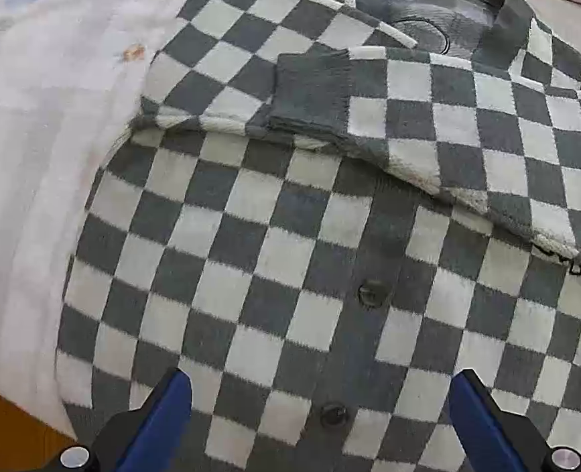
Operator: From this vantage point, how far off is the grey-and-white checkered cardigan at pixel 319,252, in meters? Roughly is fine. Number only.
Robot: 0.37
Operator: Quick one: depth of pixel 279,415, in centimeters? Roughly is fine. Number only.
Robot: 35
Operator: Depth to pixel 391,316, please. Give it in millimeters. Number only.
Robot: 352
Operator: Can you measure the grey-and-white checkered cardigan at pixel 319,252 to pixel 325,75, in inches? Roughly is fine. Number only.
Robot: 7
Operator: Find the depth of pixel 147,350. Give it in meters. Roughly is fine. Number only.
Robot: 0.37
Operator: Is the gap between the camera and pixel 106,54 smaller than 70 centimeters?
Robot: yes
